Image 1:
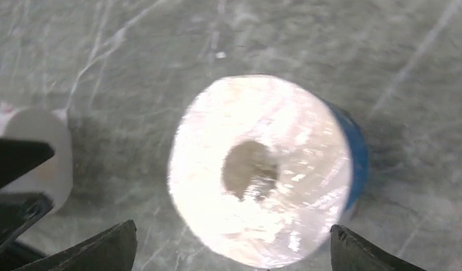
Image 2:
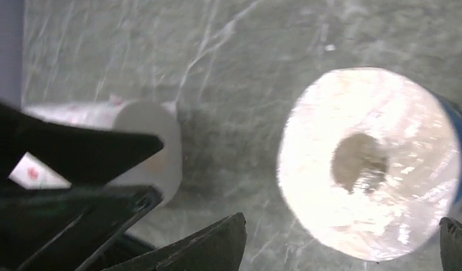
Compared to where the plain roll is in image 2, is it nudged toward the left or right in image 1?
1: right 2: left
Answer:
2
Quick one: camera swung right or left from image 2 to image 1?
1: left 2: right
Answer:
2
